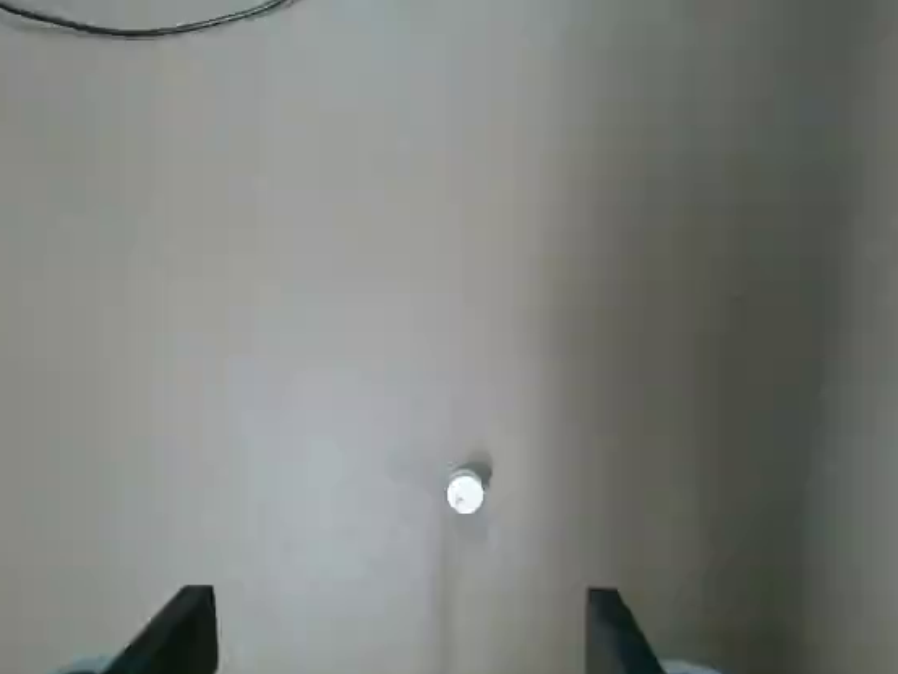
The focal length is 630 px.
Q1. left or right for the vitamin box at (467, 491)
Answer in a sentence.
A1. From the hand's current position, the vitamin box at (467, 491) is to the right.

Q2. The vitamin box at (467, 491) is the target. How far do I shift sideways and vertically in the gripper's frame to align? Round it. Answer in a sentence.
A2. To center the vitamin box at (467, 491) on the tool axis, the gripper moves 3 centimetres right and 9 centimetres down.

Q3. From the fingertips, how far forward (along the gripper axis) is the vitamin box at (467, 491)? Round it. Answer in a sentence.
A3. Projected onto the approach axis, the distance from the fingertips to the vitamin box at (467, 491) comes to 41 centimetres.

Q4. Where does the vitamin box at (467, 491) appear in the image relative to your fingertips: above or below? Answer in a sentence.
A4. The vitamin box at (467, 491) appears above the fingertips in the image.

